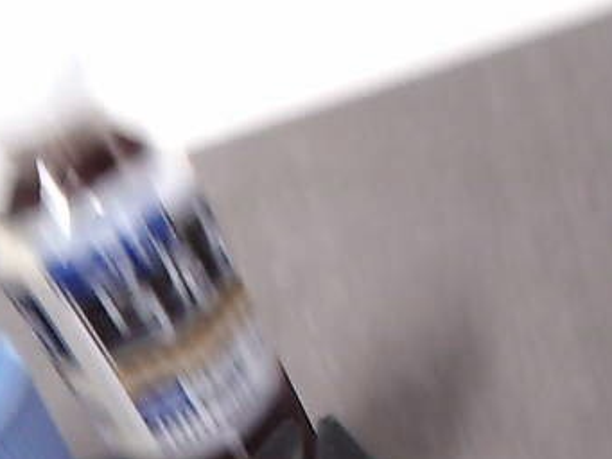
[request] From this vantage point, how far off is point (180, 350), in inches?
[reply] About 8.5 inches from the camera.
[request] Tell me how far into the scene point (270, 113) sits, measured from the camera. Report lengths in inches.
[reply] Roughly 29.4 inches.
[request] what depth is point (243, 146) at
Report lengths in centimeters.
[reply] I'd estimate 72.5 centimeters.
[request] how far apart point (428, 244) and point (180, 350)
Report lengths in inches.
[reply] That's roughly 11.1 inches.
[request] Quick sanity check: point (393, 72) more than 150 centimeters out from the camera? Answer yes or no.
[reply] no
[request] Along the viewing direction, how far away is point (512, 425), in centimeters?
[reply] About 33.0 centimeters from the camera.
